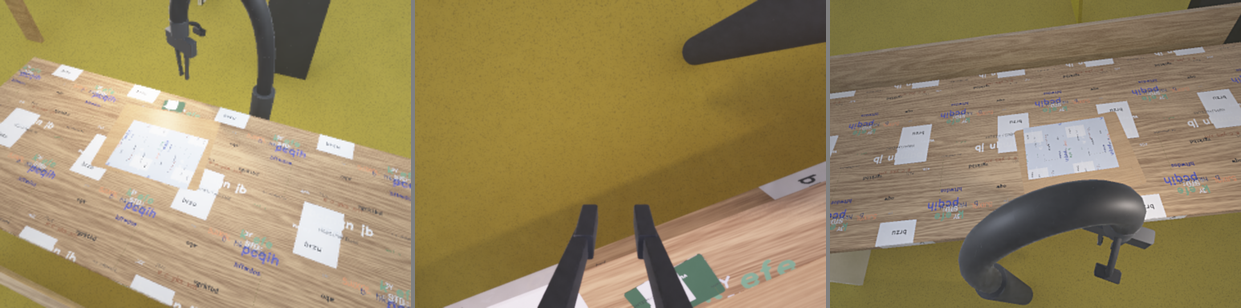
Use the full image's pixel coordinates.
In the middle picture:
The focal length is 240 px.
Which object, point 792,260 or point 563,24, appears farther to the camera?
point 563,24

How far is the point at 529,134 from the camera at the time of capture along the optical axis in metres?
0.874

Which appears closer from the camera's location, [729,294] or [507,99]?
[729,294]

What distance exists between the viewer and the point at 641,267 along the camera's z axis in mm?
227

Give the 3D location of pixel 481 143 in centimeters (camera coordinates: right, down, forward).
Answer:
(-50.8, -3.9, 88.1)

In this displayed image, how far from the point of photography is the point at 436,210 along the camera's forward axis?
0.958 meters

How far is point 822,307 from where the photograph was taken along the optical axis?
24.5 centimetres

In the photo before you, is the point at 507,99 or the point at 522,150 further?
the point at 522,150

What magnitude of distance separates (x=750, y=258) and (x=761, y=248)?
1.4cm

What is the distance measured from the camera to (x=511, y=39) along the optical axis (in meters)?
0.780

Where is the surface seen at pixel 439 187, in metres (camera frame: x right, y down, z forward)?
(-0.699, 0.127, 0.928)

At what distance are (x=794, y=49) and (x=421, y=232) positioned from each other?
1561mm

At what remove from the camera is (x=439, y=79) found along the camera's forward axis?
81.3 cm

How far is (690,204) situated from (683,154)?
217mm

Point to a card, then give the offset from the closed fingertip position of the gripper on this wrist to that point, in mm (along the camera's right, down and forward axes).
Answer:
[692, 280], offset (72, 81, 68)

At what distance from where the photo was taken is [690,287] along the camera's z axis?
0.768ft

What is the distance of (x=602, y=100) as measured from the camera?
0.842 metres

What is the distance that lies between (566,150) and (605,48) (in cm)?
37.8
